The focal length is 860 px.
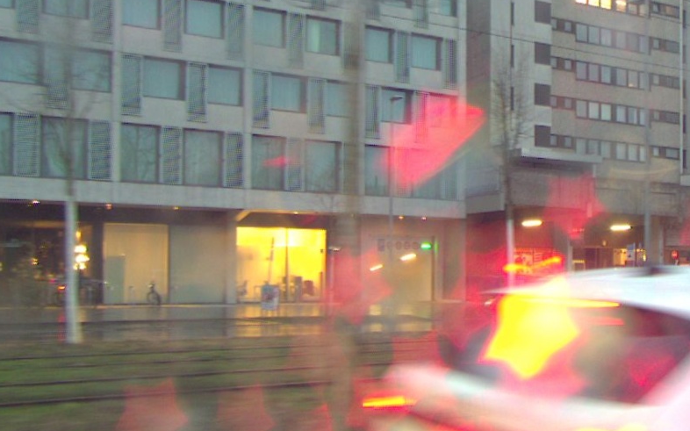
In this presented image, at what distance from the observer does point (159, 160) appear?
124 ft

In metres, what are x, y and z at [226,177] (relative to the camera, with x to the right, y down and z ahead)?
(-5.21, -1.58, 39.25)

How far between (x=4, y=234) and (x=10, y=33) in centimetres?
2307

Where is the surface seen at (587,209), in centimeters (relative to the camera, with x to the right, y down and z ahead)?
(1338, -35, 4679)

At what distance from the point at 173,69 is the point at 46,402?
3166 centimetres

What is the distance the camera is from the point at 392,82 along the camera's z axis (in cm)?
4326

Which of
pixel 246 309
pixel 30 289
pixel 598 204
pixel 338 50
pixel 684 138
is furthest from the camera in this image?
pixel 684 138

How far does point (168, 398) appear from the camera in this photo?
26.8ft

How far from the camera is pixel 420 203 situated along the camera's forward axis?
43.4 m

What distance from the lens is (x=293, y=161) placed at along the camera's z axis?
40.6m

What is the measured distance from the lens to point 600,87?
64963mm

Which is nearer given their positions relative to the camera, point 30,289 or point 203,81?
point 30,289

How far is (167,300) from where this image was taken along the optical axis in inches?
1468

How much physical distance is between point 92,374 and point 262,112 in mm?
30646

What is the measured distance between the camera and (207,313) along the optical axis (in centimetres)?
3210

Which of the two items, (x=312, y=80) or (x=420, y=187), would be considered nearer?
(x=312, y=80)

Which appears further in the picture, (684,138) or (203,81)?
(684,138)

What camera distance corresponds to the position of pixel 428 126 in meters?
44.0

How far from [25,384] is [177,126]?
30097 millimetres

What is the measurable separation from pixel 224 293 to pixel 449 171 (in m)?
12.9

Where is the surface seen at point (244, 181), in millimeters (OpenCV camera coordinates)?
(-4454, -1433, 39246)

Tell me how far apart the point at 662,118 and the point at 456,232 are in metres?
30.7

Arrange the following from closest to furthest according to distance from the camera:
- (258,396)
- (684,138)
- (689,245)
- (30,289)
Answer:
(258,396)
(30,289)
(689,245)
(684,138)
